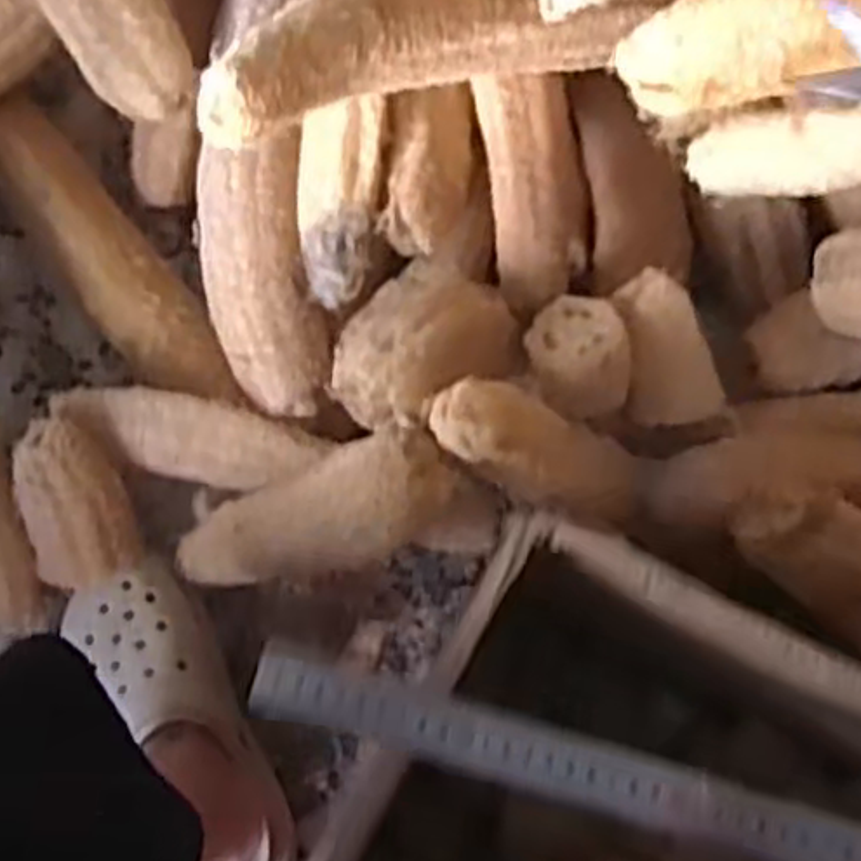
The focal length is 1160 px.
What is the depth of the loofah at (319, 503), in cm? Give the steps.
Endpoints: (186, 578), (443, 453)
Actual span ≈ 18.0 cm
Span in pixels = √((443 - 186)² + (578 - 453)²) = 286 px
Depth = focal length × actual span / span in pixels = 1160 × 18.0 / 286 = 73.0 cm
